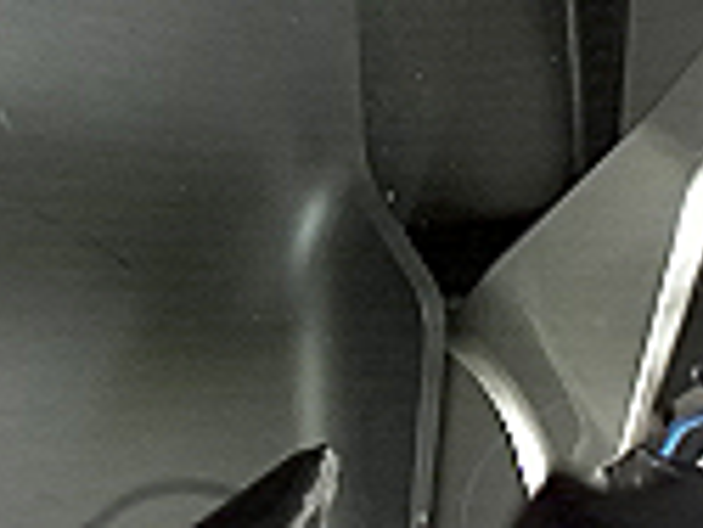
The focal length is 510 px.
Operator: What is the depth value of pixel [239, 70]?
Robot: 7.2 in
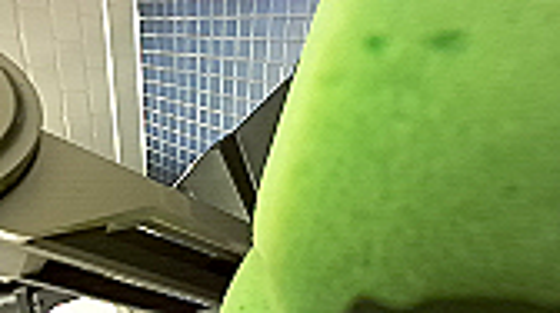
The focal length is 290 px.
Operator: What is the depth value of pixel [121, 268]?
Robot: 8.2 in
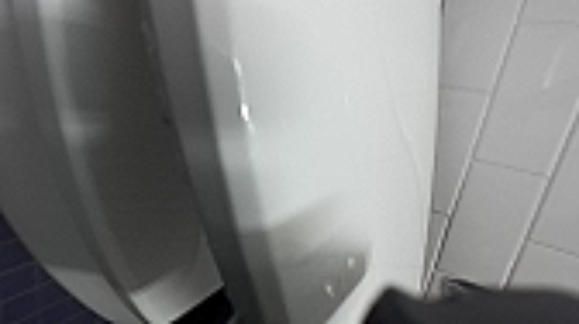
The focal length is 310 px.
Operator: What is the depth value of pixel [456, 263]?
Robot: 18.2 in
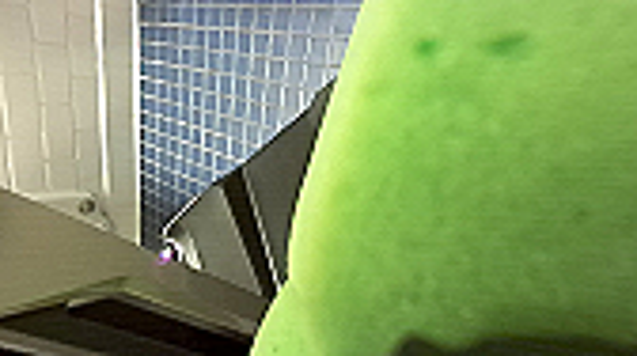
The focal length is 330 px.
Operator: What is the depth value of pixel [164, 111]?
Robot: 39.1 in
